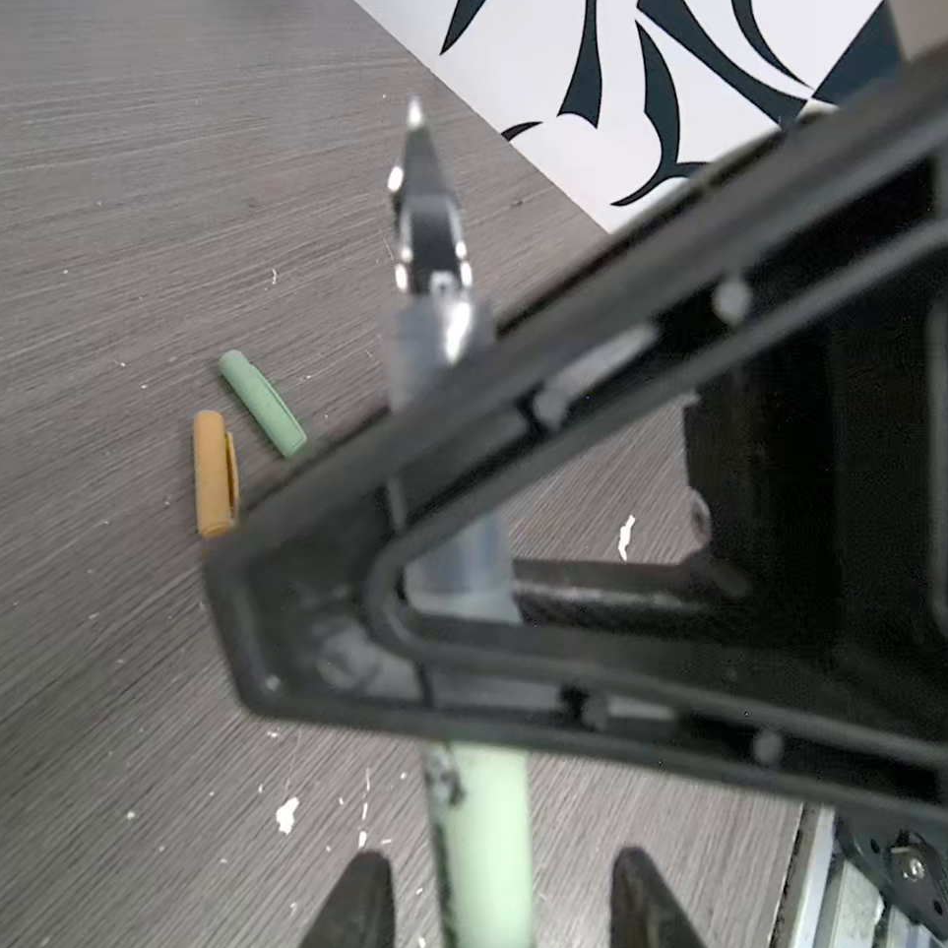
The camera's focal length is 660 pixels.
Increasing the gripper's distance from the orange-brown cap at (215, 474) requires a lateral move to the right.
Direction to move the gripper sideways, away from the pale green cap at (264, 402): right.
